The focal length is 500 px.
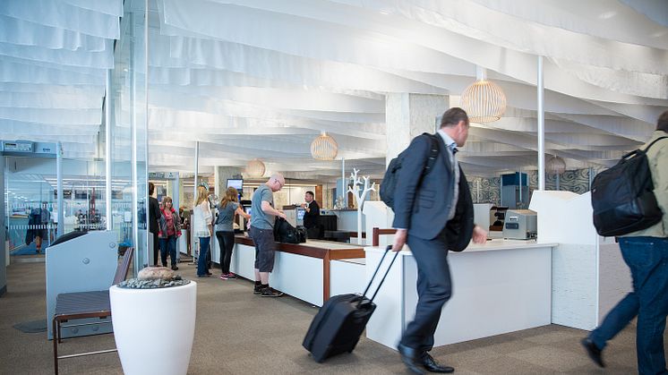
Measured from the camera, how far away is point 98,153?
1362cm

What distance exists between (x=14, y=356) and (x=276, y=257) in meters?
3.10

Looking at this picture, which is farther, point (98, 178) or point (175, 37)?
point (98, 178)

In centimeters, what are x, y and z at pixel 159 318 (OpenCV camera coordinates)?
(-98, 74, 284)

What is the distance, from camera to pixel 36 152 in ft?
30.4

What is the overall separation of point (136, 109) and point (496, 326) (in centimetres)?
387

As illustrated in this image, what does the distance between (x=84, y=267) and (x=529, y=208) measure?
444 cm

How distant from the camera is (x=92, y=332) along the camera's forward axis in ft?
14.9

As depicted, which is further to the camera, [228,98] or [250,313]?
[228,98]

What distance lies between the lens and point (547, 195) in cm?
479

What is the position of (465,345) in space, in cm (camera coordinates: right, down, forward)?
(103, 124, 394)

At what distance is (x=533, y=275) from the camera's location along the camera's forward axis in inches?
176

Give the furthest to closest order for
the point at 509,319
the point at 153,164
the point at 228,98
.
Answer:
the point at 153,164 > the point at 228,98 > the point at 509,319

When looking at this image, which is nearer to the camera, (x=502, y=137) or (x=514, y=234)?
(x=514, y=234)

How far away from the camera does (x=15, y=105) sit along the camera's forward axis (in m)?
9.67

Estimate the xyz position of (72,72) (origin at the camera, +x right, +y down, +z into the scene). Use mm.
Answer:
(-4334, -1896, 8320)

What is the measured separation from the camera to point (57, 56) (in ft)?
22.7

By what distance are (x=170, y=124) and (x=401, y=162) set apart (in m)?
8.16

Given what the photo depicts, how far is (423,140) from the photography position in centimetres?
312

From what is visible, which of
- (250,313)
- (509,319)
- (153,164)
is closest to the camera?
(509,319)

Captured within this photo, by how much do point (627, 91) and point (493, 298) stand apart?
4877mm

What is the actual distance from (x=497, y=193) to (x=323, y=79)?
18113 millimetres

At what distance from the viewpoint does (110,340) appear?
4332 mm
